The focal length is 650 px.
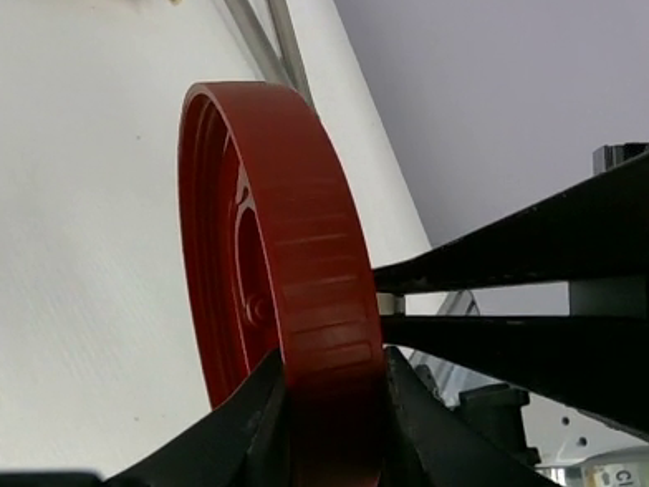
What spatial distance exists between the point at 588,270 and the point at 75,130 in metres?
0.341

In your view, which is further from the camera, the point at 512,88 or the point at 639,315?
the point at 512,88

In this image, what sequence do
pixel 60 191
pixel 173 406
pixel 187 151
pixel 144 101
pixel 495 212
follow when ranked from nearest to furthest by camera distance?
pixel 187 151 → pixel 60 191 → pixel 173 406 → pixel 144 101 → pixel 495 212

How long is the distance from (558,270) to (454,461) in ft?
0.205

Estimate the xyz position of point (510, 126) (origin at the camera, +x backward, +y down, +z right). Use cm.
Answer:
(-77.0, -13.7, 22.0)

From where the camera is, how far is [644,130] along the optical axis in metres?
0.711

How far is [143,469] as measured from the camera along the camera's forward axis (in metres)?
0.078

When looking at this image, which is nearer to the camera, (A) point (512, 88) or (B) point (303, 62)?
(B) point (303, 62)

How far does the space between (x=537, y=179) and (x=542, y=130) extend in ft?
0.197

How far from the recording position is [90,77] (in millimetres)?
412

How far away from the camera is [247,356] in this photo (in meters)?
0.210

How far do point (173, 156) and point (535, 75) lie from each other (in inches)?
18.17

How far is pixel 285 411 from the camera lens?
114mm

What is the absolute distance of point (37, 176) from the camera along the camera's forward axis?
1.182ft

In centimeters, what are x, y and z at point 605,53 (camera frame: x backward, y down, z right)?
(-70.0, -20.3, 30.1)

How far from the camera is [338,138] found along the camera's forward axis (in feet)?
2.208

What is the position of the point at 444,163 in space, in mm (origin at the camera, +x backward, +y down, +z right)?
(-821, -100, 151)

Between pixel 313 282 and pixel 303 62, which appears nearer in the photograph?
pixel 313 282

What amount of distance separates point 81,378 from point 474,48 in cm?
58.6

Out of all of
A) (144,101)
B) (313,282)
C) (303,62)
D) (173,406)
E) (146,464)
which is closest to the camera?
(146,464)

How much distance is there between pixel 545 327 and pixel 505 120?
678mm

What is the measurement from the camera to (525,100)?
75.1cm

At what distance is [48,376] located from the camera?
0.334 meters
